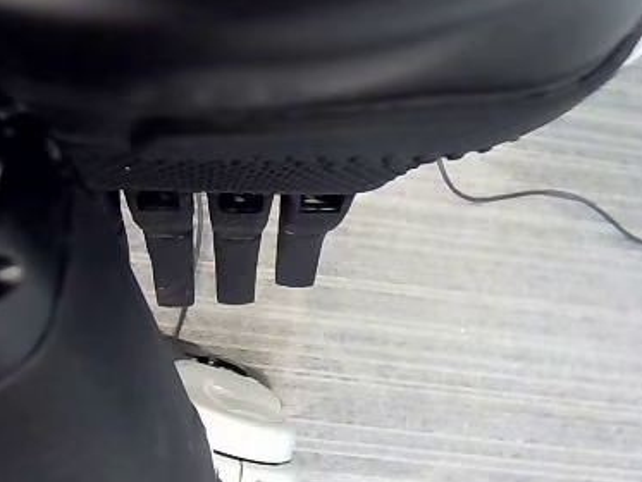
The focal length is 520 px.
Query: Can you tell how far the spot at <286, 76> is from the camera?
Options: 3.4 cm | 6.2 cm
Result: 6.2 cm
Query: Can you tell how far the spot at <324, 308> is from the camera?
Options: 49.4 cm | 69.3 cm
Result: 69.3 cm
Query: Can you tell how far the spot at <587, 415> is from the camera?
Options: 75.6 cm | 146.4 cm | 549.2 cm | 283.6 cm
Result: 75.6 cm
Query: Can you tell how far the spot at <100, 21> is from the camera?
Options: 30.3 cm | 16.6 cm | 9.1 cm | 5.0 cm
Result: 5.0 cm
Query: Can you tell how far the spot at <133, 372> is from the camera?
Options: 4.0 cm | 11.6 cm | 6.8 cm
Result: 6.8 cm
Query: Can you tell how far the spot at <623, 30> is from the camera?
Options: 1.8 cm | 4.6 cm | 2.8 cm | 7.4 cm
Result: 7.4 cm
